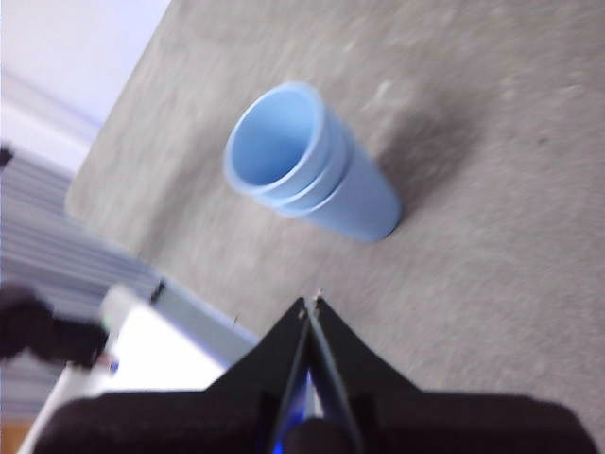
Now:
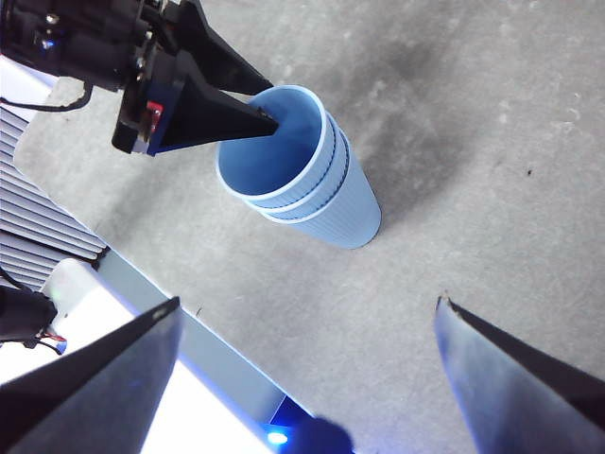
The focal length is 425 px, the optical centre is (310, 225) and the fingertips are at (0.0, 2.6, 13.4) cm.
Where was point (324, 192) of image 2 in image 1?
[331, 178]
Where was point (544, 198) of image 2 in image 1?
[562, 163]
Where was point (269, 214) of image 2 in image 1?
[284, 205]
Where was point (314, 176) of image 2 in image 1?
[317, 161]
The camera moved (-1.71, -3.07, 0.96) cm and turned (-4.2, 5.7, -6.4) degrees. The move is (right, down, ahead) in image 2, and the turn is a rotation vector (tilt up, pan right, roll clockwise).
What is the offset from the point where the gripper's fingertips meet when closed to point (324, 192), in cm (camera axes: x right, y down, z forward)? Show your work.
Match in image 1: (331, 178)
Lens distortion: small
Corrected for the turn = (331, 178) rotated by (4.2, -5.7, 6.4) degrees = (296, 147)
Shift in y = 147 − 192 = -45 px
Pixels from centre = 147 − 225 = -78 px
Depth = (focal length × move down − pixels from centre × move ahead) ÷ shift = (425 × (-3.07) − (-78) × 0.96) ÷ (-45) = (-1304.75 − (-74.88)) ÷ (-45) = -1229.87 ÷ (-45) = 27.3 cm
Right of the camera = (x − centre x) × depth ÷ focal length = (324 − 310) × 27.3 ÷ 425 = 0.9 cm
Down from the camera = (y − centre y) × depth ÷ focal length = (192 − 225) × 27.3 ÷ 425 = -2.1 cm
From the fingertips = (right, down, depth) − fingertips = (0.9, -2.1, 27.3) − (0.0, 2.6, 13.4) = (0.9, -4.7, 13.9) cm
Between the fingers? no
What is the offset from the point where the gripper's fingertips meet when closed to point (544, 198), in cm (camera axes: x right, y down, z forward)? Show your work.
Match in image 1: (562, 163)
Lens distortion: small
Corrected for the turn = (562, 163) rotated by (4.2, -5.7, 6.4) degrees = (517, 160)
Shift in y = 160 − 198 = -38 px
Pixels from centre = 160 − 225 = -65 px
Depth = (focal length × move down − pixels from centre × move ahead) ÷ shift = (425 × (-3.07) − (-65) × 0.96) ÷ (-38) = (-1304.75 − (-62.4)) ÷ (-38) = -1242.35 ÷ (-38) = 32.7 cm
Right of the camera = (x − centre x) × depth ÷ focal length = (544 − 310) × 32.7 ÷ 425 = 18.0 cm
Down from the camera = (y − centre y) × depth ÷ focal length = (198 − 225) × 32.7 ÷ 425 = -2.1 cm
From the fingertips = (right, down, depth) − fingertips = (18.0, -2.1, 32.7) − (0.0, 2.6, 13.4) = (18.0, -4.7, 19.3) cm
Between the fingers? no
